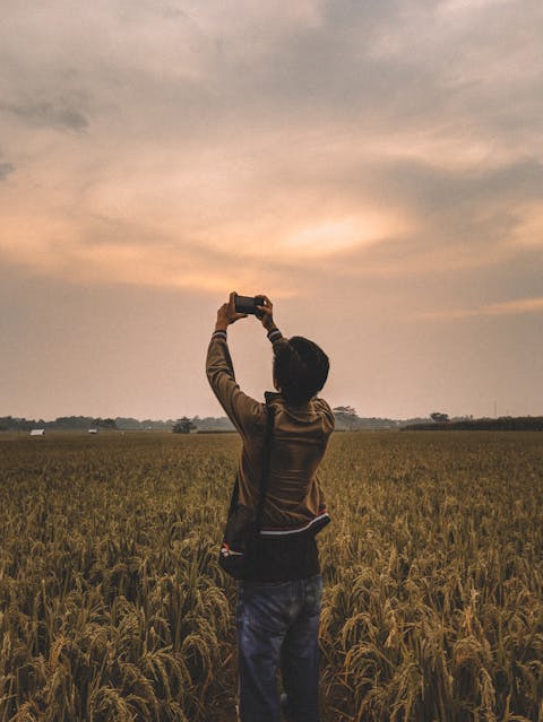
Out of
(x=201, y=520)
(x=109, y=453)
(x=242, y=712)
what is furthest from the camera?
(x=109, y=453)

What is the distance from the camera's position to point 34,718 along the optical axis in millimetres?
3421

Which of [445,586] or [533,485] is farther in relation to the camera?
[533,485]

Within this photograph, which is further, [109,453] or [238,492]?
[109,453]

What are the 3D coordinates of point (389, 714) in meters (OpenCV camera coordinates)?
(0.83, 2.50, 3.67)

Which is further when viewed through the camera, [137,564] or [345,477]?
[345,477]

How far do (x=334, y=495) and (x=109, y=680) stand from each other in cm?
868

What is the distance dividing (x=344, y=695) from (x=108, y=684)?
209 centimetres

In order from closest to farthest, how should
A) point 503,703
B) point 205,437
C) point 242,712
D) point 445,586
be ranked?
point 242,712 < point 503,703 < point 445,586 < point 205,437

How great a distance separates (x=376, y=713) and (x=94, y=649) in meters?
2.20

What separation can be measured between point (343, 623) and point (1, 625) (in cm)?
314

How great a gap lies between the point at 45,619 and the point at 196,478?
12289 mm

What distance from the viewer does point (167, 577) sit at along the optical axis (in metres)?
5.44

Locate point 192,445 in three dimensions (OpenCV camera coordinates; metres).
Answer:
(-6.56, 7.13, 43.48)

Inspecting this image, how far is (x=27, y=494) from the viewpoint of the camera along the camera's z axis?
1360 centimetres

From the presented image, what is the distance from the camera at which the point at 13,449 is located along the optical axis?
132 ft

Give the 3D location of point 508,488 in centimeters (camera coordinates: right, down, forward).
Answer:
(649, 351, 1421)

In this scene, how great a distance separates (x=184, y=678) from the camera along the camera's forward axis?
4.36 meters

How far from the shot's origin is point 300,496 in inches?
109

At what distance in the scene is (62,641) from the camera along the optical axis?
3.83 meters

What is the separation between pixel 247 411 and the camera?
2.59m

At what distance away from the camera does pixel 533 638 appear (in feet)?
13.2

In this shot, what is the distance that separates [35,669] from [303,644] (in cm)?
221
